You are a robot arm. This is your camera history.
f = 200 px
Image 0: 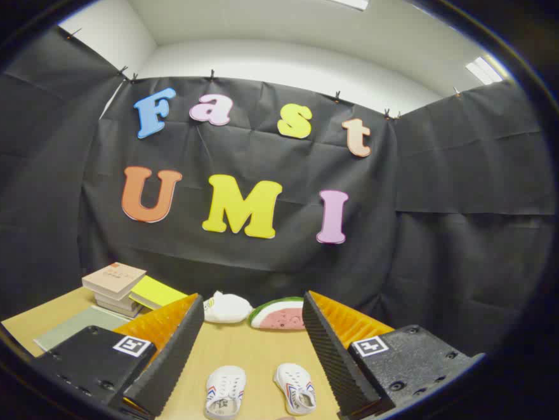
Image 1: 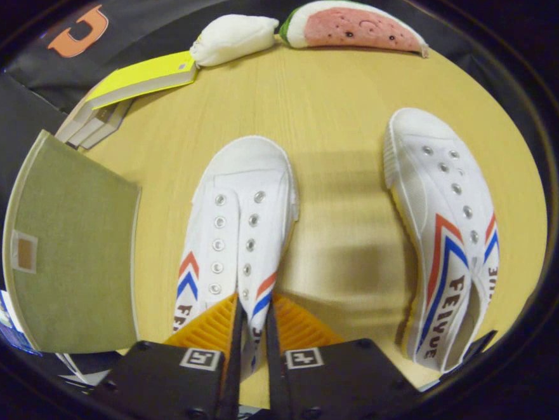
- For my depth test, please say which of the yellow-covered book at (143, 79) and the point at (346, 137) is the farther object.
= yellow-covered book at (143, 79)
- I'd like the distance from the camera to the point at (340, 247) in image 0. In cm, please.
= 96.9
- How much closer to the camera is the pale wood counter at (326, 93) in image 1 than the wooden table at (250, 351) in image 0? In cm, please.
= 25.3
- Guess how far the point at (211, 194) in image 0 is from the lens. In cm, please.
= 87.9
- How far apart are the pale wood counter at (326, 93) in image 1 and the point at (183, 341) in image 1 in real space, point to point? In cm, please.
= 30.6
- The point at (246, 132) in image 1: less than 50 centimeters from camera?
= Yes
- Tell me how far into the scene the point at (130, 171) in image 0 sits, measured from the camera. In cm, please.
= 80.2
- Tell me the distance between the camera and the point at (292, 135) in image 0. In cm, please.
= 95.0
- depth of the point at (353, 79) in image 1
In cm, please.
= 21.7
